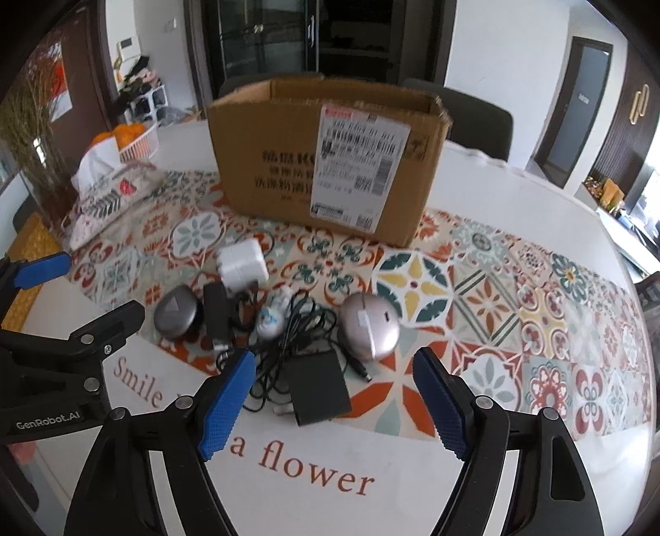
Depth estimate for the silver mouse at 369,326, please. Roughly is fine.
20 centimetres
Tell me by how much pixel 422,289 is farther from the camera than pixel 452,463. Roughly is fine.
10 centimetres
What's the front-to-back distance from pixel 325,450 to pixel 267,225, relative to the camera? Roughly is fine.
14 centimetres
depth from camera for pixel 482,426
Roughly is fine.
6 centimetres
From where this photo was taken, how far away is pixel 305,199? Roughly is fine.
26 centimetres
